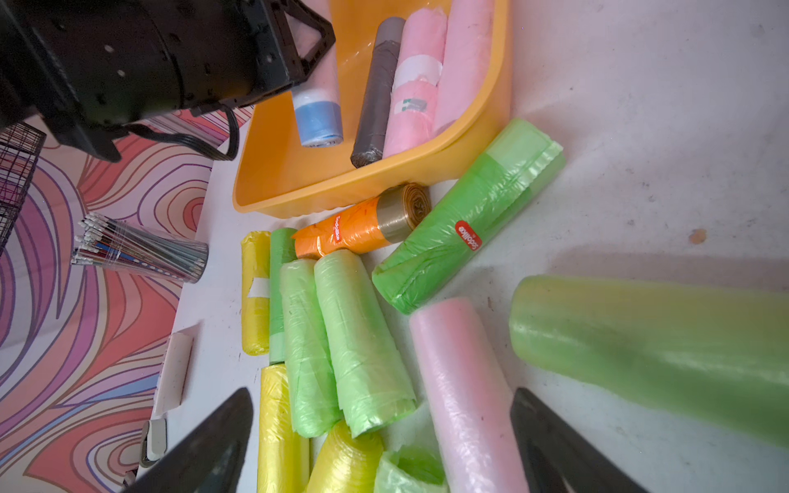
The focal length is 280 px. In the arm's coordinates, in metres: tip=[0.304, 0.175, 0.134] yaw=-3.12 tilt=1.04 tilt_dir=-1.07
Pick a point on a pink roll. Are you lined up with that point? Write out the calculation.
Pink roll: pixel (464, 392)
Where the gripper would land, going straight down: (473, 393)
Offset right in the picture ~ -0.005 m
Offset up in the picture ~ 0.000 m
Picture right, in the arm's axes = (cos(yaw), sin(yaw)) = (cos(-3.12), sin(-3.12)) = (-1.000, -0.022)
Picture up, in the arm's axes = (-sin(yaw), cos(yaw)) = (0.022, -1.000)
Move = offset right * picture right + offset up * picture up = -0.005 * (-1.000, -0.022) + 0.000 * (0.022, -1.000) = (0.005, 0.000) m
New position = tip + move = (0.304, 0.175) + (0.005, 0.000) = (0.309, 0.175) m
Distance to move = sqrt(0.005**2 + 0.000**2) = 0.005 m
Lined up (within 0.02 m)? 0.005 < 0.02, so yes
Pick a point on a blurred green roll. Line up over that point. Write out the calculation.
Blurred green roll: pixel (661, 355)
Where the gripper would land, going straight down: (473, 393)
Offset right in the picture ~ 0.082 m
Offset up in the picture ~ 0.016 m
Picture right, in the arm's axes = (cos(yaw), sin(yaw)) = (cos(-3.12), sin(-3.12)) = (-1.000, -0.022)
Picture up, in the arm's axes = (-sin(yaw), cos(yaw)) = (0.022, -1.000)
Move = offset right * picture right + offset up * picture up = 0.082 * (-1.000, -0.022) + 0.016 * (0.022, -1.000) = (-0.082, -0.018) m
New position = tip + move = (0.304, 0.175) + (-0.082, -0.018) = (0.222, 0.157) m
Distance to move = sqrt((-0.082)**2 + (-0.018)**2) = 0.084 m
Lined up to begin with (within 0.02 m)? 0.084 >= 0.02, so no
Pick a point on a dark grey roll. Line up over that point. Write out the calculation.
Dark grey roll: pixel (376, 93)
Where the gripper would land, going straight down: (473, 393)
Offset right in the picture ~ -0.063 m
Offset up in the picture ~ 0.255 m
Picture right, in the arm's axes = (cos(yaw), sin(yaw)) = (cos(-3.12), sin(-3.12)) = (-1.000, -0.022)
Picture up, in the arm's axes = (-sin(yaw), cos(yaw)) = (0.022, -1.000)
Move = offset right * picture right + offset up * picture up = -0.063 * (-1.000, -0.022) + 0.255 * (0.022, -1.000) = (0.069, -0.254) m
New position = tip + move = (0.304, 0.175) + (0.069, -0.254) = (0.373, -0.079) m
Distance to move = sqrt(0.069**2 + (-0.254)**2) = 0.263 m
Lined up to begin with (within 0.02 m)? 0.263 >= 0.02, so no
